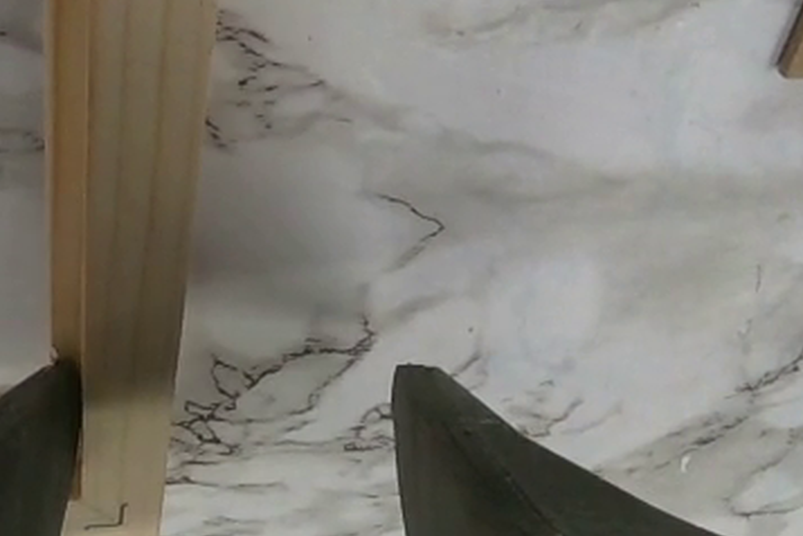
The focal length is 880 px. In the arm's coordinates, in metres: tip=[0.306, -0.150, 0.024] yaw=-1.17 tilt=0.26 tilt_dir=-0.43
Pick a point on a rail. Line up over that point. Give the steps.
Rail: at (145, 64)
Where the gripper would land: (230, 333)
Gap right in the image ≈ -0.010 m
Gap up in the image ≈ 0.060 m
Image right, in the arm's axes = (cos(yaw), sin(yaw)) = (cos(-1.17), sin(-1.17)) = (0.390, -0.921)
Image up, in the arm's axes = (-sin(yaw), cos(yaw)) = (0.921, 0.390)
Move = gap right * image right + gap up * image up = -0.010 * (0.390, -0.921) + 0.060 * (0.921, 0.390) = (0.051, 0.033) m
Goal = tip + move = (0.306, -0.150) + (0.051, 0.033) = (0.357, -0.117) m
Length of the move = sqrt(0.051^2 + 0.033^2) = 0.061 m
Lined up to begin with (within 0.02 m)? 0.061 >= 0.02, so no
